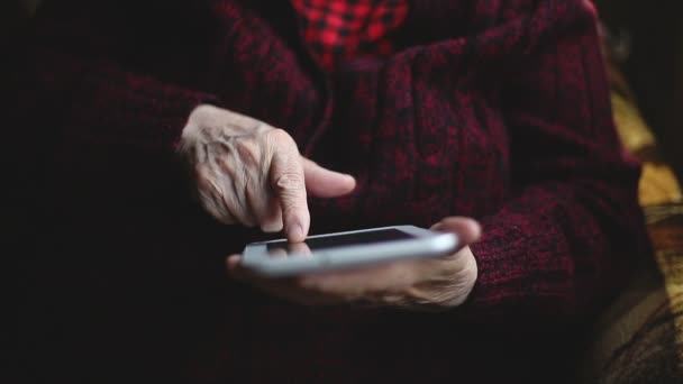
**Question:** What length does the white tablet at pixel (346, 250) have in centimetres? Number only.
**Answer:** 18.5

